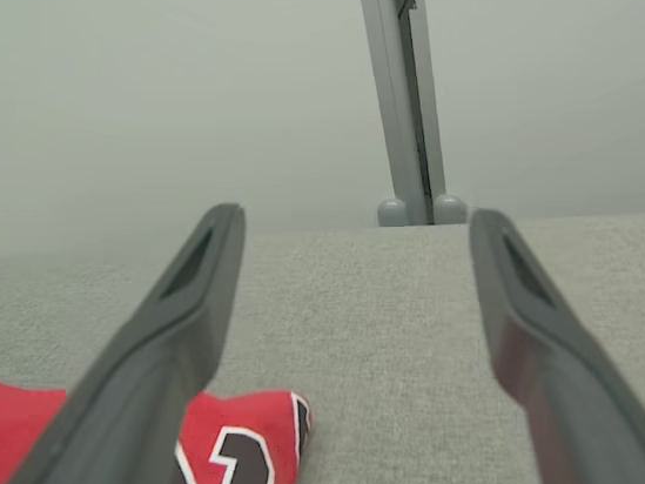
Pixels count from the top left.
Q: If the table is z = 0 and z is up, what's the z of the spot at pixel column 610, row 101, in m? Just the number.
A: 0.00
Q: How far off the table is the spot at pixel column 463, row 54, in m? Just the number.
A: 0.06
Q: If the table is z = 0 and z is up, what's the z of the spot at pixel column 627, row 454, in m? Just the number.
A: 0.14
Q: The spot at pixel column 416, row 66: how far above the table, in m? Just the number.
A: 0.05
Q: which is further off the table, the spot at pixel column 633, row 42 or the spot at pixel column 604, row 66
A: spot at pixel column 633, row 42
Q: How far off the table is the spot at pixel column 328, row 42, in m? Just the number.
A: 0.09
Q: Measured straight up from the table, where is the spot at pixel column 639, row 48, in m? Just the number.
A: 0.05
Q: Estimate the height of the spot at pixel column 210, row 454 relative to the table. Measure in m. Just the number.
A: 0.04
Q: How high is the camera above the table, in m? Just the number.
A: 0.19
